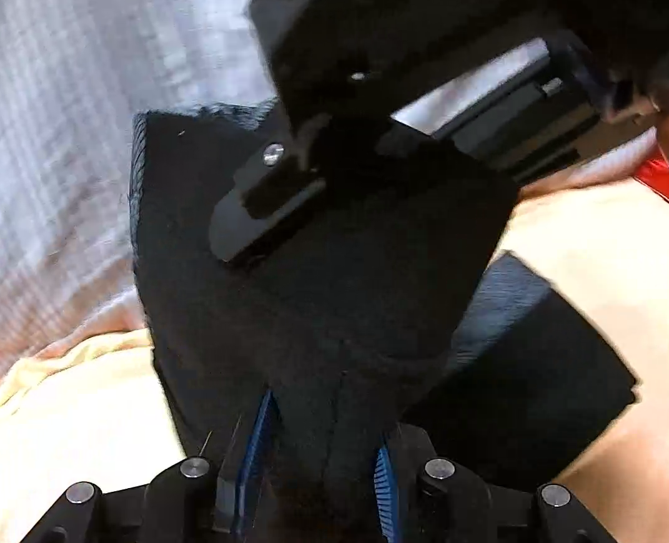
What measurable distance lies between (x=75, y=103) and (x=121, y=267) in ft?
0.52

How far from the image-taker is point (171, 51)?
10.11 inches

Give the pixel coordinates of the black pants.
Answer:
(317, 306)

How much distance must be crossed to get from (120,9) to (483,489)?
0.38m

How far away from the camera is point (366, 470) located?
0.10 metres

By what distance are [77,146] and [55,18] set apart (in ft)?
0.42

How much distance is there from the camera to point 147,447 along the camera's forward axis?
0.962ft

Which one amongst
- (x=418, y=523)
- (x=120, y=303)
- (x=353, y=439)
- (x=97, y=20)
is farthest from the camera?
(x=120, y=303)

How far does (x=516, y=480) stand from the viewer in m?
0.21

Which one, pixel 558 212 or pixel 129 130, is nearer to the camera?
pixel 129 130

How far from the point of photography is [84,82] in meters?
0.24

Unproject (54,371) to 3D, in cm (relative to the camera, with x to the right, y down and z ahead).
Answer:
(-30.7, 10.4, 33.2)

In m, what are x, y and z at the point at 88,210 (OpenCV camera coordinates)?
(-0.211, -0.056, 0.282)

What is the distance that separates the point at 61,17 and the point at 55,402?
15.01 inches

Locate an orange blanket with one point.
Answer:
[660, 319]

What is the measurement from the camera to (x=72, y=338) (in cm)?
33.6

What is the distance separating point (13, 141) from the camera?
23.0cm

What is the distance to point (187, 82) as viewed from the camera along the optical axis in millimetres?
268

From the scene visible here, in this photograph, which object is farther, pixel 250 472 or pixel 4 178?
pixel 4 178
